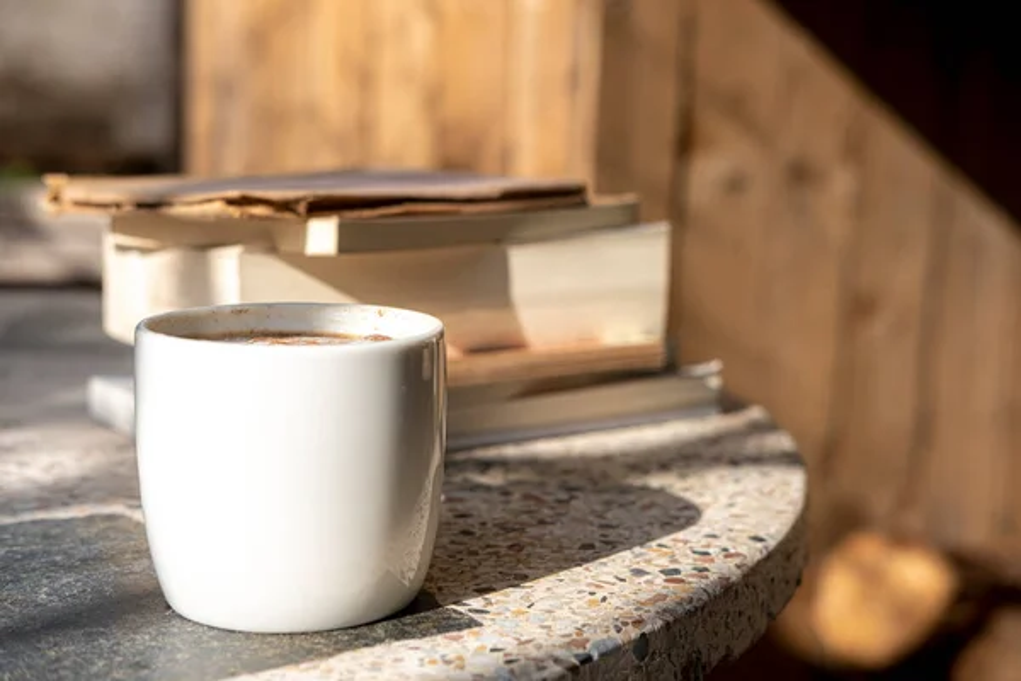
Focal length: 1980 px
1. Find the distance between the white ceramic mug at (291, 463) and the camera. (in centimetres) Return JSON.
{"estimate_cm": 53.9}
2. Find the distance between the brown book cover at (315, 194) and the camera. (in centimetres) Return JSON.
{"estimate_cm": 65.5}
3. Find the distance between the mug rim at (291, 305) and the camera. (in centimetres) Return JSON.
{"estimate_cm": 59.1}
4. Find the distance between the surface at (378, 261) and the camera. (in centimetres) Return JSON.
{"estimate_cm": 69.1}
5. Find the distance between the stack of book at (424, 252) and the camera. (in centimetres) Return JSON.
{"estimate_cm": 70.2}
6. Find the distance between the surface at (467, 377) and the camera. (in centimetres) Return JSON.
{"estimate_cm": 70.8}
